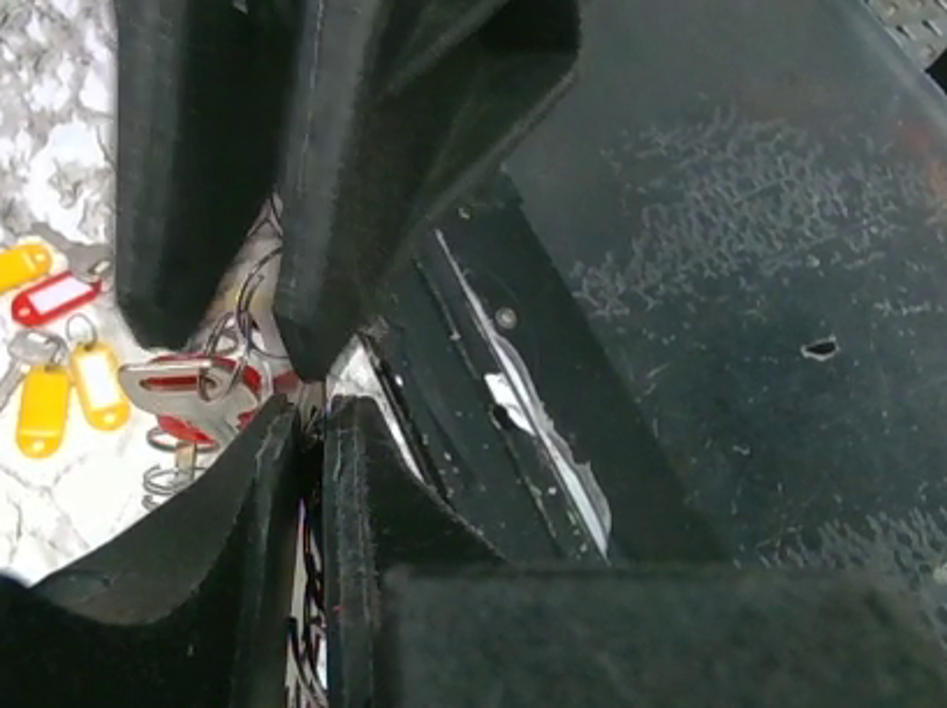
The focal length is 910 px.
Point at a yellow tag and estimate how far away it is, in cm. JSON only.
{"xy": [93, 366], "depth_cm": 45.8}
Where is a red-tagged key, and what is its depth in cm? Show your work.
Position in the image: (63, 292)
Endpoints: (13, 318), (84, 282)
Apparent size = sqrt((84 - 13)^2 + (318 - 282)^2) = 80 px
Physical size ≈ 4.0 cm
Distance from the camera = focal length * physical size / apparent size = 910 * 4.0 / 80 = 45.5 cm
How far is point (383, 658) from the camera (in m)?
0.032
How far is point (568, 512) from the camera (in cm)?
46.4
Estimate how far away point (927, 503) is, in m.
0.501
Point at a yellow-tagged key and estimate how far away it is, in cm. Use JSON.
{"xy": [17, 267], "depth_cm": 48.0}
